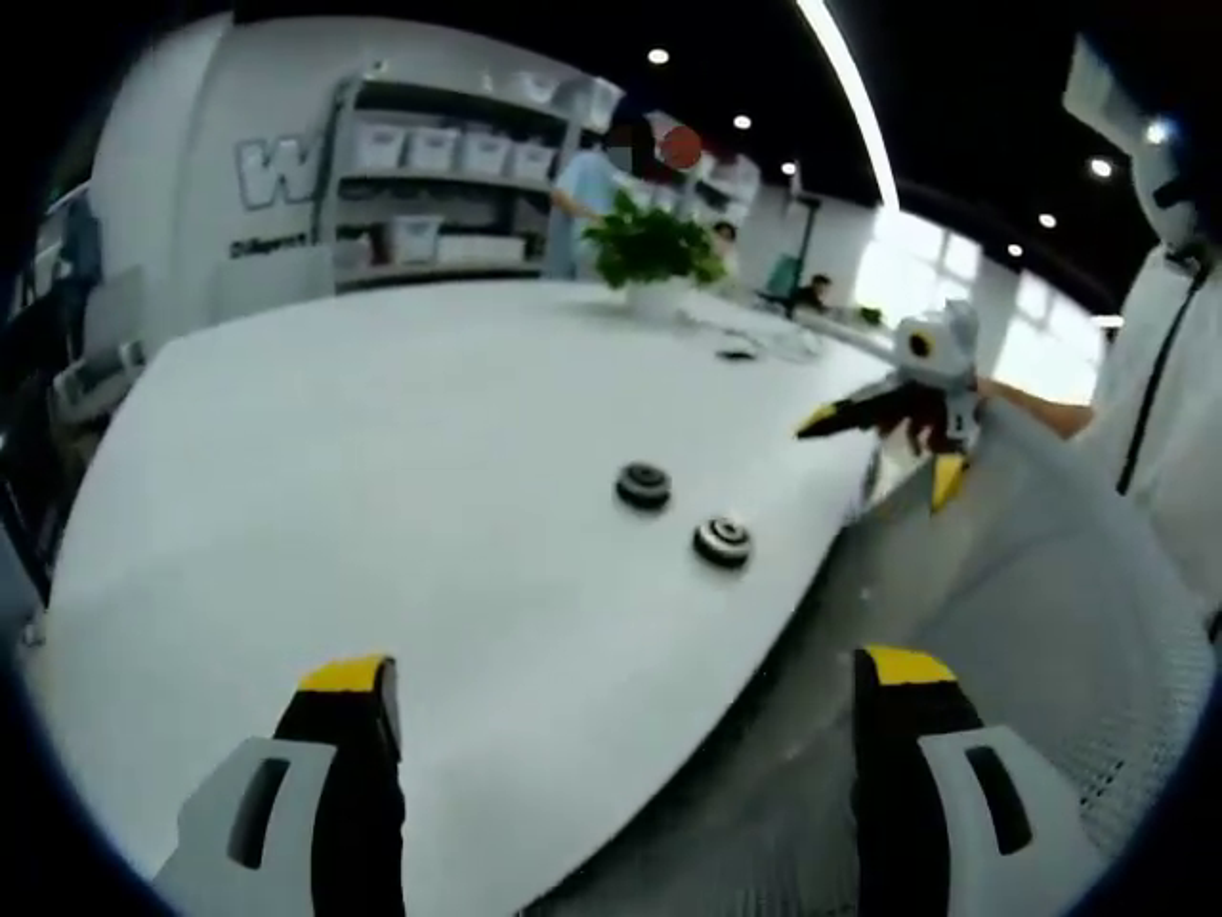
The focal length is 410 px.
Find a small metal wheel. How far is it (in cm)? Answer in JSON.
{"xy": [722, 543], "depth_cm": 26.2}
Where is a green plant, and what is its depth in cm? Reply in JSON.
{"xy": [646, 247], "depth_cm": 82.6}
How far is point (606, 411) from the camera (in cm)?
44.6
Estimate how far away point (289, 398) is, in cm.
34.6
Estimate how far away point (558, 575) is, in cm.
23.5
